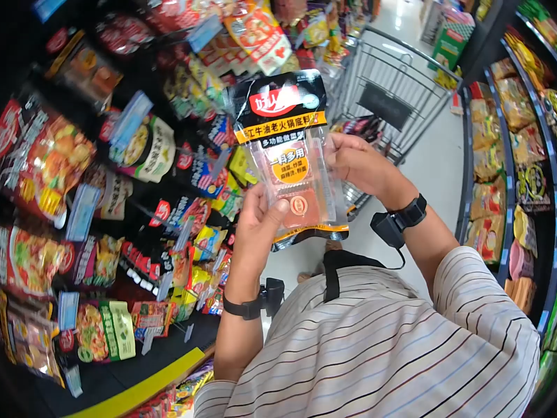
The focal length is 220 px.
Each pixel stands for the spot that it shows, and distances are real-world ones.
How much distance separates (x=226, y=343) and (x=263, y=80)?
415 millimetres

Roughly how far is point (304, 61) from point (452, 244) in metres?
1.143

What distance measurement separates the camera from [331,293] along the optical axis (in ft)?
1.197

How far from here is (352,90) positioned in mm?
964

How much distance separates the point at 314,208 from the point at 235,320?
8.61 inches

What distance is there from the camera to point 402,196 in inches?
11.23

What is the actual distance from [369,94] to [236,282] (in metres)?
1.062

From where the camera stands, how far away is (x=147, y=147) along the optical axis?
0.452m

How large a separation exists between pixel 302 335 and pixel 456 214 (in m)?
1.991

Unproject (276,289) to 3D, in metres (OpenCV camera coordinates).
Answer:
(-0.003, 0.136, 0.343)

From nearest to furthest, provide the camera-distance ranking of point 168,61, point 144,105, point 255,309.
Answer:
point 144,105, point 255,309, point 168,61

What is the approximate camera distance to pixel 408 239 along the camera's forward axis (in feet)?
1.027

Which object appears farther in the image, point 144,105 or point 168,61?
point 168,61

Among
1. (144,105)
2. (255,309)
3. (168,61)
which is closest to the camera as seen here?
(144,105)

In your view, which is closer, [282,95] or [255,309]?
[282,95]

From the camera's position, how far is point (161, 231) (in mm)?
633

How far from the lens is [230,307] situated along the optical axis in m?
0.309

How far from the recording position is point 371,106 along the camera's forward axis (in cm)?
95.0

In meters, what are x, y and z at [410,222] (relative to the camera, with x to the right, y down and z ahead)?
(0.208, 0.022, 0.292)

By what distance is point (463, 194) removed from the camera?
4.025 ft

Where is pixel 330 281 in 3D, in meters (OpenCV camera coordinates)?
(0.102, 0.143, 0.397)

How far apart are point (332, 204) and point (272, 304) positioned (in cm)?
19.7
